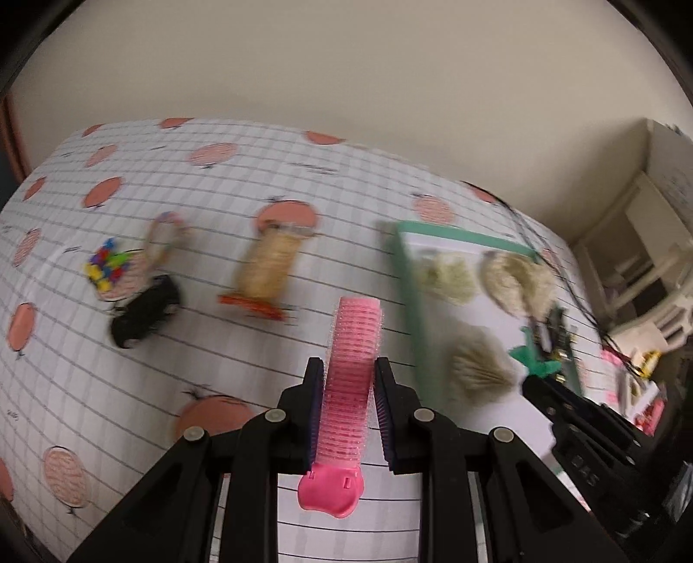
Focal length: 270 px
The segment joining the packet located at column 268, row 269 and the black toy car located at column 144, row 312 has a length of 0.109 m.
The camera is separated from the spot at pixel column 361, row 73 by 0.306 m.
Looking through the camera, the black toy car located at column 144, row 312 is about 0.163 m away.
